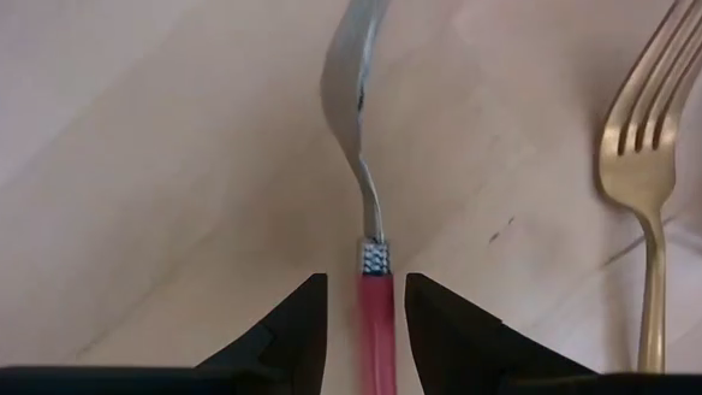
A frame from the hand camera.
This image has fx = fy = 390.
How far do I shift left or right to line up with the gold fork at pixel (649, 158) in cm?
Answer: Roughly 9.4 cm to the right.
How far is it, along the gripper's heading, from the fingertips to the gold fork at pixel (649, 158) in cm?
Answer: Looks like 2.8 cm.
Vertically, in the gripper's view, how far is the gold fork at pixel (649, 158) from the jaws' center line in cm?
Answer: 3.2 cm up.
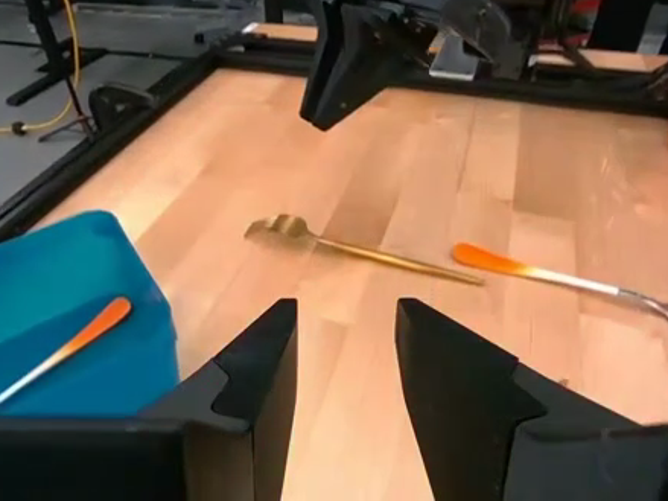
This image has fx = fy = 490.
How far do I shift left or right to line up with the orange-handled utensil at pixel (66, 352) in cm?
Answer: Roughly 16.0 cm to the left.
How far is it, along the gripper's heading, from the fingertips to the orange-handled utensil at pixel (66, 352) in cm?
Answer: Looks like 17.1 cm.
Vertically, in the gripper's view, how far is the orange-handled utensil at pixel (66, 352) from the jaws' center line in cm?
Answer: 12.4 cm down.
